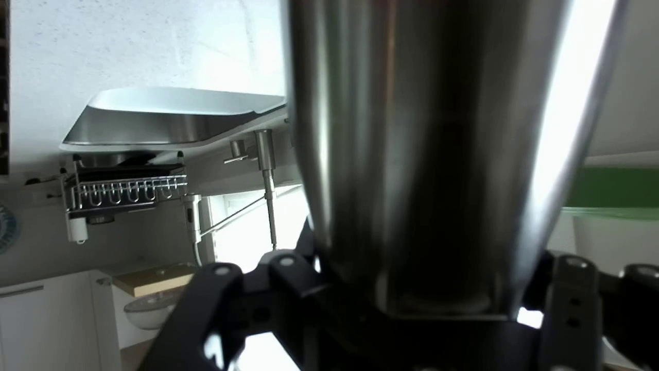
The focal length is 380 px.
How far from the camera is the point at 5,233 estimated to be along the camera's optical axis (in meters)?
2.162

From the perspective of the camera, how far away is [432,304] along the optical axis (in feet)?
0.345

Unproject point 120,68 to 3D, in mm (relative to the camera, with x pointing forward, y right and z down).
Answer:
(497, -278, -156)

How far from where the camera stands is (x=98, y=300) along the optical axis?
204.6 centimetres

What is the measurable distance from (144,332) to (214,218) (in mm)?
759

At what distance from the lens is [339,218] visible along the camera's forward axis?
10.4cm

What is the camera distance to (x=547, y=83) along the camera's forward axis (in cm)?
7.5

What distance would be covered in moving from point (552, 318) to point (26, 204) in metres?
2.841

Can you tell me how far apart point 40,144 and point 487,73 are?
1.171 meters

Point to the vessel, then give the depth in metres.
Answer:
[437,155], 0.083 metres

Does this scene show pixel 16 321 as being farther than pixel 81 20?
Yes

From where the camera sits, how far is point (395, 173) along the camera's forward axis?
88 millimetres

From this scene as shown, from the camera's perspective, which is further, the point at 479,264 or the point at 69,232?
the point at 69,232

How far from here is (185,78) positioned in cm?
57.0

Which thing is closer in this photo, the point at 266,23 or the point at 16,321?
the point at 266,23

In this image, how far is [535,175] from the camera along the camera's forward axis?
0.283ft

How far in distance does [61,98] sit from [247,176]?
2.296 ft

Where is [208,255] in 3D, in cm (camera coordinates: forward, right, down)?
(165.8, -54.4, 30.1)
